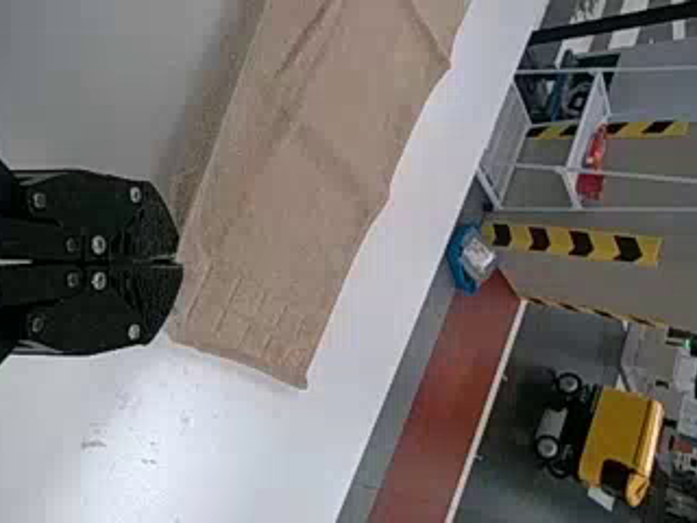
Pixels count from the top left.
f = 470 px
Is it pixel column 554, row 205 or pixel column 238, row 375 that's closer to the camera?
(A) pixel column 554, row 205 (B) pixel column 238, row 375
(B)
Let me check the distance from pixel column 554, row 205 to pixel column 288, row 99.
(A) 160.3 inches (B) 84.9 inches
(B)
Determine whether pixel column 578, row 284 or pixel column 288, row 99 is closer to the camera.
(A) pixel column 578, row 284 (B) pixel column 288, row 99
(B)
